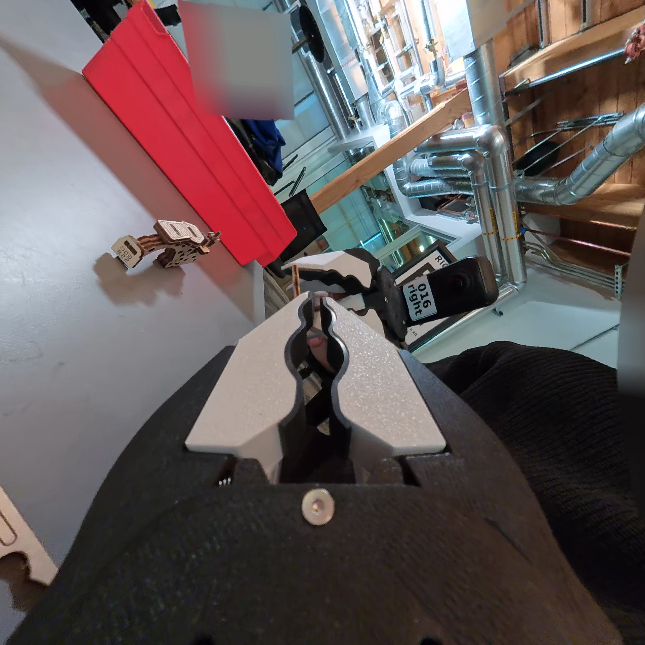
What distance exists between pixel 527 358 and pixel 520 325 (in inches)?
118.28

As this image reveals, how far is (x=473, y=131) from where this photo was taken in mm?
2285

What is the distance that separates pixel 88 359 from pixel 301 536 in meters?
0.12

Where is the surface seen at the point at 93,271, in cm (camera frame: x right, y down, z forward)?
(-12.7, -2.8, 14.9)

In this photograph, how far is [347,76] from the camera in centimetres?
423.9

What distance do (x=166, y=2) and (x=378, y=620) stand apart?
284.23 inches

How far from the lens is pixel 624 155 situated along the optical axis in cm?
163.4

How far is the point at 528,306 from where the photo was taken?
2862mm

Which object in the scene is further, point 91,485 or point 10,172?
point 10,172

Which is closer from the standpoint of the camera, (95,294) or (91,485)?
(91,485)

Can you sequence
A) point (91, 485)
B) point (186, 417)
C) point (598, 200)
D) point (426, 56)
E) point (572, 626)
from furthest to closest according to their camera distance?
point (426, 56), point (598, 200), point (91, 485), point (186, 417), point (572, 626)

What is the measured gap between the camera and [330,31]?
3.96 m

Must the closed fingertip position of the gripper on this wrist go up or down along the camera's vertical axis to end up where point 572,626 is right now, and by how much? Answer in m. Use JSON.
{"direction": "down", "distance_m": 0.058}

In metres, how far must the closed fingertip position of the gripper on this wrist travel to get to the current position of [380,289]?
0.11

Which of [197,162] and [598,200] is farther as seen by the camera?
[598,200]

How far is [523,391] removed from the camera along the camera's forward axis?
0.29 metres

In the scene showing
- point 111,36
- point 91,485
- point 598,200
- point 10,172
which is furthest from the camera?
point 598,200

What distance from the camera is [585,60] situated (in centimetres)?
184.4

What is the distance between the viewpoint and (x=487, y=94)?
2.19 meters

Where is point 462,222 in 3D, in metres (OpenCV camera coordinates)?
(1.795, -1.281, 3.479)

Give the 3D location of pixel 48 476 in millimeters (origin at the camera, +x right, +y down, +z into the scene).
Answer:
(-86, 48, 85)

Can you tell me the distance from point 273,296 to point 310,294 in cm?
391.0

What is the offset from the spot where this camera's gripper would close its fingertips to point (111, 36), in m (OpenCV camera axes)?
(-0.218, -0.281, 0.127)

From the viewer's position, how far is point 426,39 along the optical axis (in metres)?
2.30

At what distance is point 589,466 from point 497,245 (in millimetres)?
3180

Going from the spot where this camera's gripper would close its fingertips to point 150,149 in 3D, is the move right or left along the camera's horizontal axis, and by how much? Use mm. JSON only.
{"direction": "left", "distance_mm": 213}

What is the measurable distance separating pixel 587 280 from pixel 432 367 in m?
3.31
